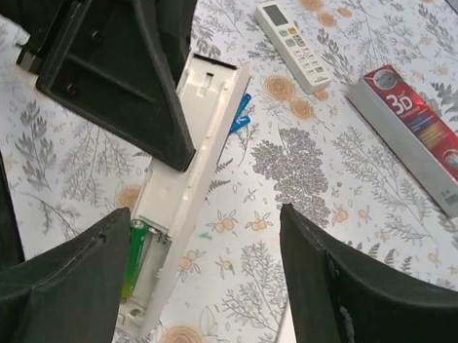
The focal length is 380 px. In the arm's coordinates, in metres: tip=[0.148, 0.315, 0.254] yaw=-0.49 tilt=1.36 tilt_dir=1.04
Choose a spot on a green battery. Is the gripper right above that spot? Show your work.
Green battery: pixel (137, 226)
Where the gripper would land: (186, 261)
Gap right in the image ≈ -0.028 m
Gap up in the image ≈ 0.012 m
Image right, in the arm's axes = (cos(yaw), sin(yaw)) = (cos(-0.49), sin(-0.49)) = (0.882, -0.471)
Image up, in the arm's axes = (-sin(yaw), cos(yaw)) = (0.471, 0.882)
Move = gap right · image right + gap up · image up = -0.028 · (0.882, -0.471) + 0.012 · (0.471, 0.882) = (-0.019, 0.024) m
New position = tip + move = (0.148, 0.315) + (-0.019, 0.024) = (0.129, 0.339) m
Distance to move = √((-0.019)² + 0.024²) = 0.031 m
Lined up (within 0.02 m)? 0.031 ≥ 0.02, so no
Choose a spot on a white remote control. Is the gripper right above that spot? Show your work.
White remote control: pixel (313, 75)
Where the gripper would land: (186, 261)
Gap right in the image ≈ 0.168 m
Gap up in the image ≈ 0.278 m
Image right, in the arm's axes = (cos(yaw), sin(yaw)) = (cos(-0.49), sin(-0.49)) = (0.882, -0.471)
Image up, in the arm's axes = (-sin(yaw), cos(yaw)) = (0.471, 0.882)
Move = gap right · image right + gap up · image up = 0.168 · (0.882, -0.471) + 0.278 · (0.471, 0.882) = (0.279, 0.166) m
New position = tip + move = (0.148, 0.315) + (0.279, 0.166) = (0.427, 0.481) m
Distance to move = √(0.279² + 0.166²) = 0.325 m
Lined up (within 0.02 m)? 0.325 ≥ 0.02, so no
